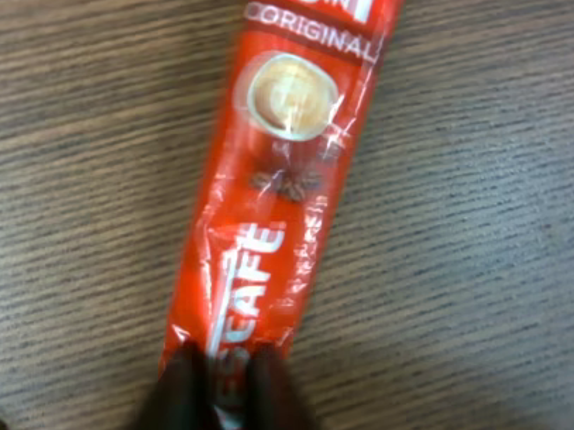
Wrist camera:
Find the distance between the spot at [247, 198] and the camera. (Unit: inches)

3.6 inches

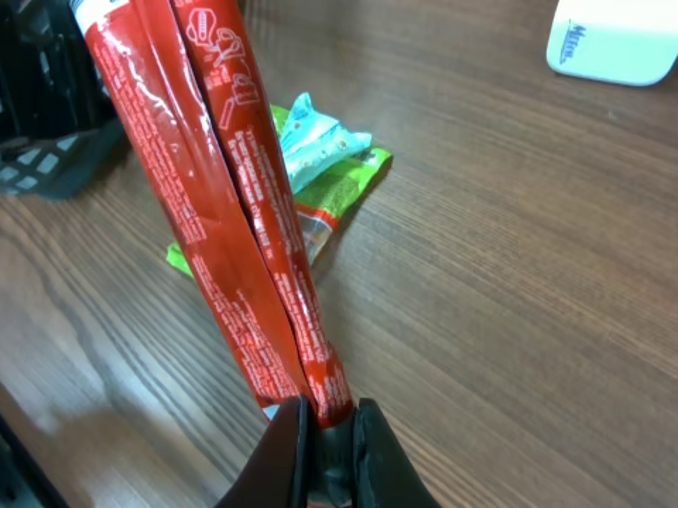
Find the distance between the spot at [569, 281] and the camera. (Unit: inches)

12.9 inches

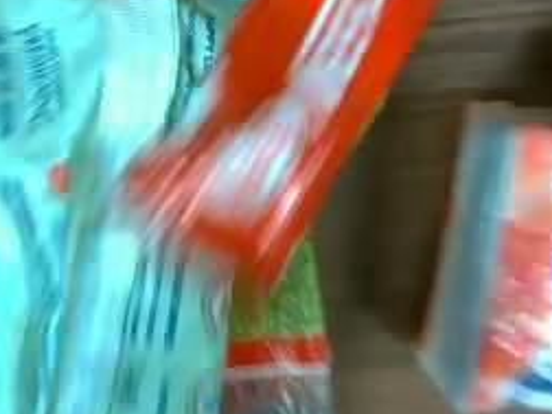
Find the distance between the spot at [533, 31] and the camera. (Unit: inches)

6.5 inches

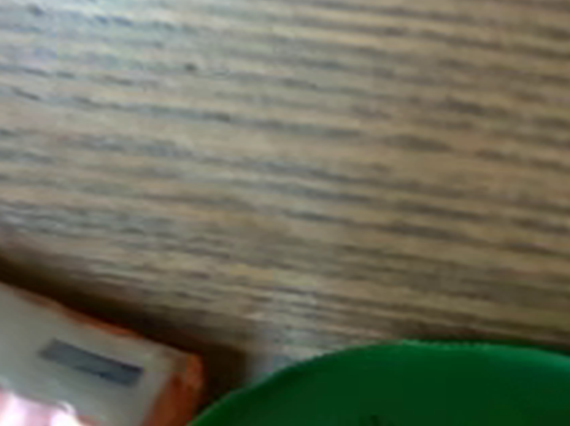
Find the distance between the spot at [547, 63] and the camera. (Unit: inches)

4.0 inches

